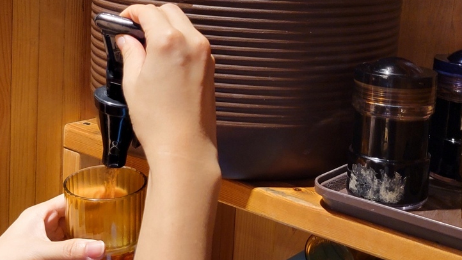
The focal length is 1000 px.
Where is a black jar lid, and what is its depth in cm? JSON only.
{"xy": [395, 74], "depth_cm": 78.5}
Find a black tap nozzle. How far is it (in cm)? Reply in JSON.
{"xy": [115, 91], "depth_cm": 79.2}
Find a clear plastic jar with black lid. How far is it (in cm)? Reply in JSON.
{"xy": [391, 132], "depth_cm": 78.8}
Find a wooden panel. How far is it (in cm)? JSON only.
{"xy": [23, 127], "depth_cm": 102.6}
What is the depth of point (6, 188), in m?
1.037
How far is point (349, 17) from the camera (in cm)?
84.0
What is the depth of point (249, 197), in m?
0.857
